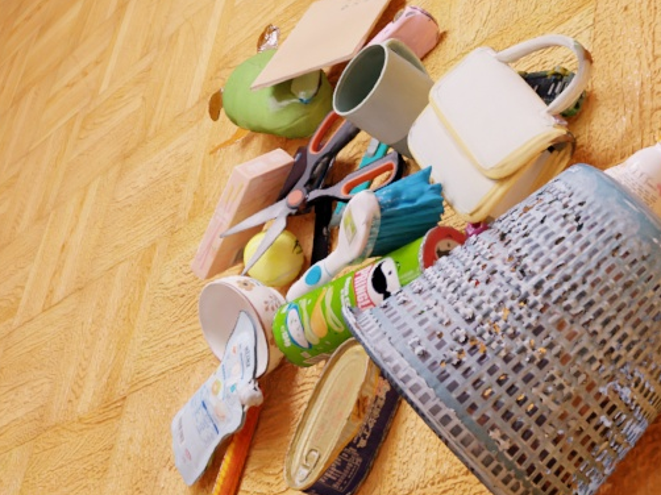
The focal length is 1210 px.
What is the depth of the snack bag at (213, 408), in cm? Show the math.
Edge pixels: (260, 332), (176, 467)
Actual span across the line of sight ≈ 16.5 cm
Span in pixels = √((260 - 176)² + (467 - 332)²) = 159 px
Depth = focal length × actual span / span in pixels = 1210 × 16.5 / 159 = 125.6 cm
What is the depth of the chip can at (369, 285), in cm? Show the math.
Edge pixels: (287, 359), (448, 226)
Actual span across the line of sight ≈ 19.3 cm
Span in pixels = √((448 - 287)² + (359 - 226)²) = 209 px
Depth = focal length × actual span / span in pixels = 1210 × 19.3 / 209 = 111.7 cm
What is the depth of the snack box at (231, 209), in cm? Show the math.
Edge pixels: (269, 151), (211, 277)
Actual span across the line of sight ≈ 15.9 cm
Span in pixels = √((269 - 211)² + (277 - 151)²) = 139 px
Depth = focal length × actual span / span in pixels = 1210 × 15.9 / 139 = 138.4 cm
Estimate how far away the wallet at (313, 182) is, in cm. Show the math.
Edge pixels: (322, 155), (299, 213)
Actual span across the line of sight ≈ 7.2 cm
Span in pixels = √((322 - 299)² + (213 - 155)²) = 62 px
Depth = focal length × actual span / span in pixels = 1210 × 7.2 / 62 = 140.5 cm
